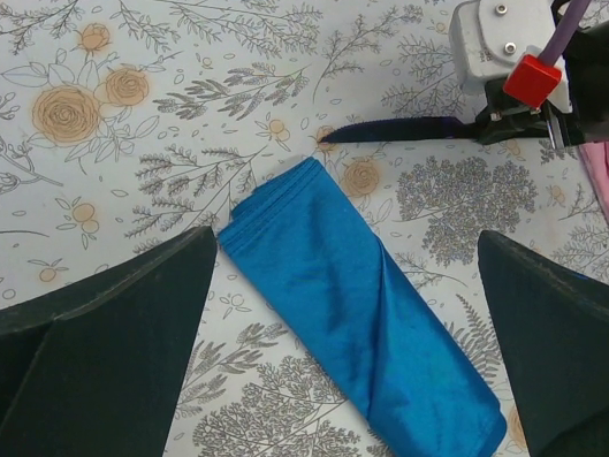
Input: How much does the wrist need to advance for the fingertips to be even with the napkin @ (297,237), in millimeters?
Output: 88 mm
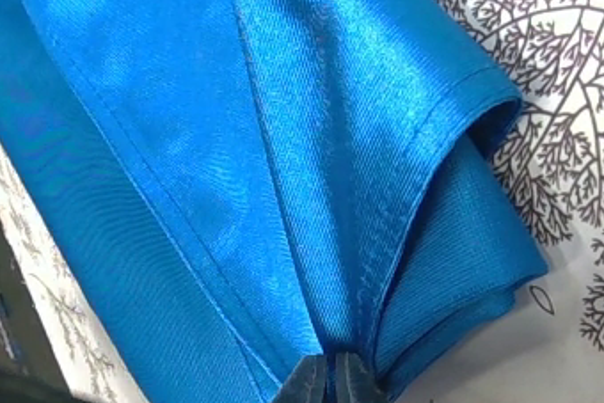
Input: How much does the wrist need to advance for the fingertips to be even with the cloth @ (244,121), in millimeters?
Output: 41 mm
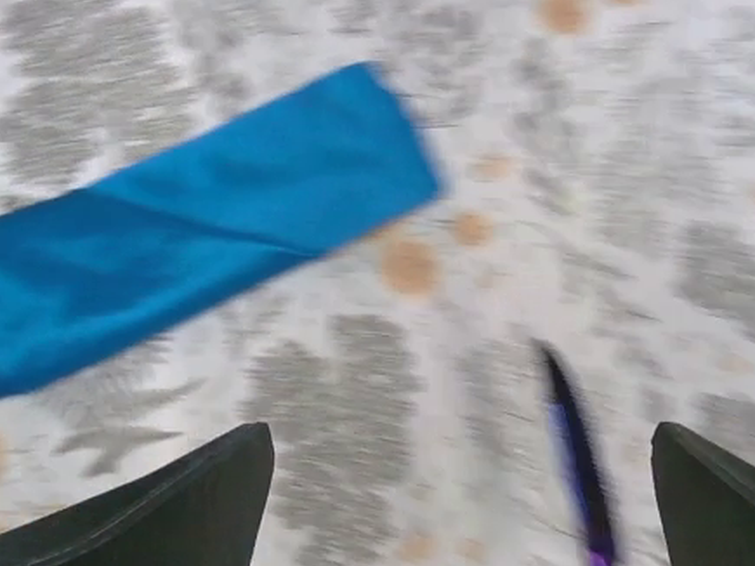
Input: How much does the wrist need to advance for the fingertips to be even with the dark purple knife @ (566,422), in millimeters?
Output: 117 mm
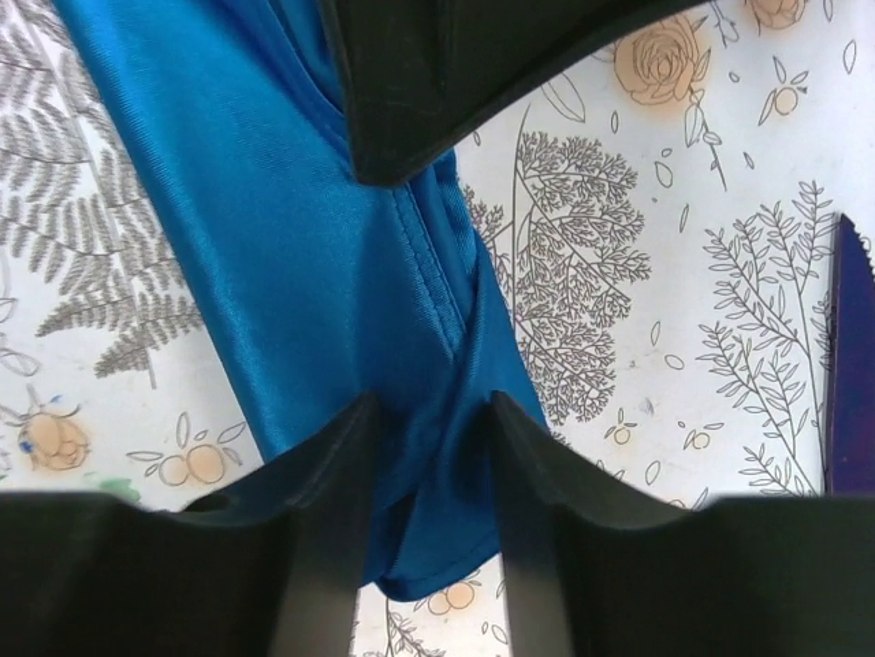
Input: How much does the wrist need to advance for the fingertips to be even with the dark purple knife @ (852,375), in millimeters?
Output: 24 mm
